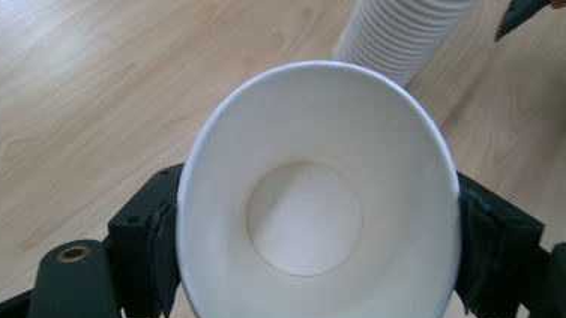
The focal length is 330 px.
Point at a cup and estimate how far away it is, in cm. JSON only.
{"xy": [314, 216], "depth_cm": 13.4}
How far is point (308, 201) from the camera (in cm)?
13.5
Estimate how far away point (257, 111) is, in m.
0.094
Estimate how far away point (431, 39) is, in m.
0.228
